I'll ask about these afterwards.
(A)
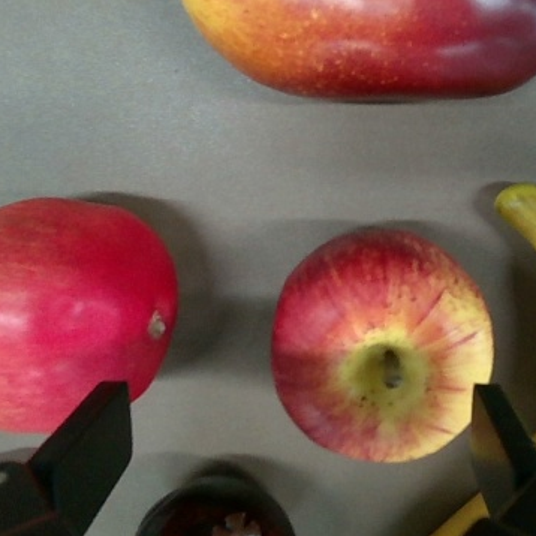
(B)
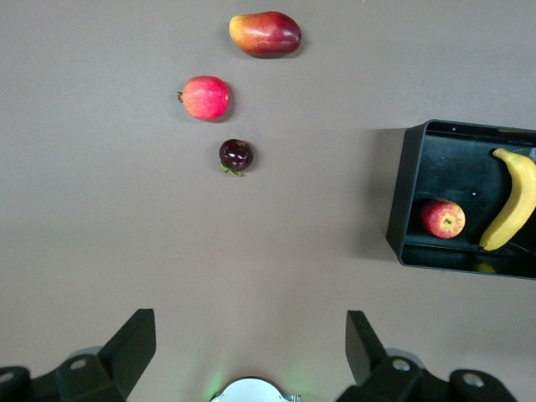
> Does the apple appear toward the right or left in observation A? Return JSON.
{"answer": "right"}
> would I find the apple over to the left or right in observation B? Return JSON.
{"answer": "right"}
